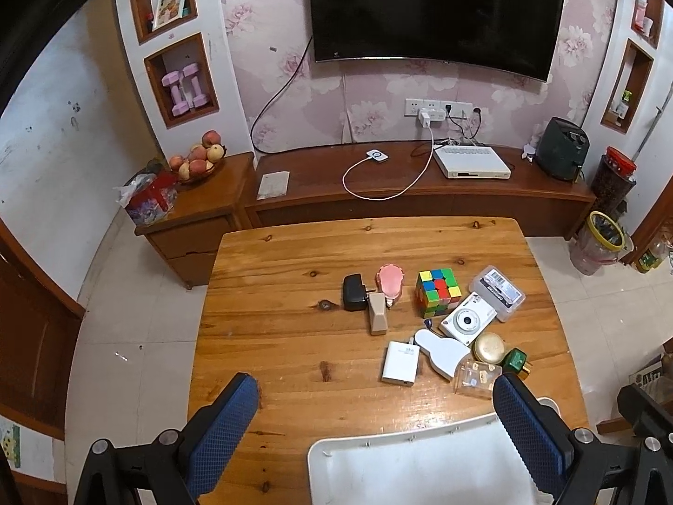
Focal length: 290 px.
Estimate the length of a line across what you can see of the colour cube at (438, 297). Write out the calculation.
Real size ~ 7.0 cm
Opposite edges: (433, 270), (442, 314)
Size in pixels = sqrt((442 - 433)**2 + (314 - 270)**2) = 45 px
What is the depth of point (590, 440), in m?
0.060
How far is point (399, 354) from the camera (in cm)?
38.4
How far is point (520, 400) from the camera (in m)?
0.085
